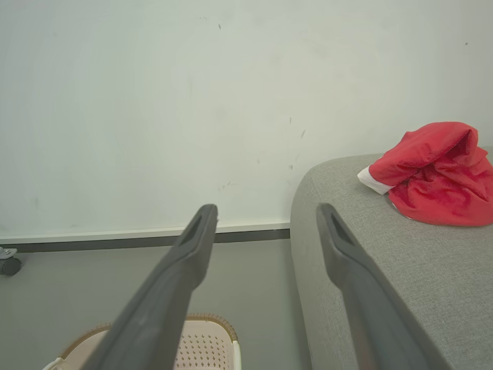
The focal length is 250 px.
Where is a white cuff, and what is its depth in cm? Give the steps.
Position in the image: (367, 180)
Endpoints: (360, 171), (386, 191)
Apparent span = √((386 − 360)² + (191 − 171)²) = 33 px
Physical span ≈ 4.8 cm
Depth = focal length × physical span ÷ apparent span = 250 × 4.8 ÷ 33 = 36.4 cm
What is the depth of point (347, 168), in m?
0.47
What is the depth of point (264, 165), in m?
0.68
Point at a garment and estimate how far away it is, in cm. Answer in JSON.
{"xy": [436, 173], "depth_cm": 30.7}
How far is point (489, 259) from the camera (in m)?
0.25
